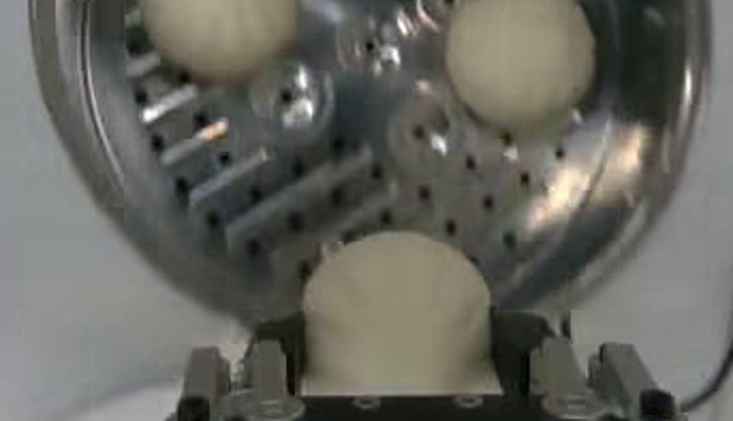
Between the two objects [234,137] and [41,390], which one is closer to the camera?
[234,137]

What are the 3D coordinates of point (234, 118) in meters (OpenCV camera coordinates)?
(-0.067, -0.046, 0.353)

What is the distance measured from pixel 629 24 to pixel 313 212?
0.19 meters

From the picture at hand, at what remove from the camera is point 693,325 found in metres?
0.55

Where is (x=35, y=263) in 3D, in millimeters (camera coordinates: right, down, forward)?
(-222, 35, 474)

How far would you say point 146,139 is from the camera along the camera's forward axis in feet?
1.13

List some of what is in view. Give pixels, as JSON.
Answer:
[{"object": "baozi", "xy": [396, 310]}]

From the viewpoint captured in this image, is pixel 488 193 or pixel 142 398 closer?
pixel 488 193

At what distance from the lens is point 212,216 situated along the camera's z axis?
0.35 m

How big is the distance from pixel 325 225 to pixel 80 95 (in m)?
0.13

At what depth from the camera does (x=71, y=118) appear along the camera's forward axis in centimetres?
27.3

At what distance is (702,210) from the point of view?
1.825 ft

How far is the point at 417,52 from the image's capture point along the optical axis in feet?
1.21

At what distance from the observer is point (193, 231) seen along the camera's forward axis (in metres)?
0.34

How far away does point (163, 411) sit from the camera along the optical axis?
0.47m

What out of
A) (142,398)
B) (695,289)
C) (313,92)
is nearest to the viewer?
(313,92)

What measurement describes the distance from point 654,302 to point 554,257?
0.24 metres

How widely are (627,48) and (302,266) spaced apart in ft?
0.66
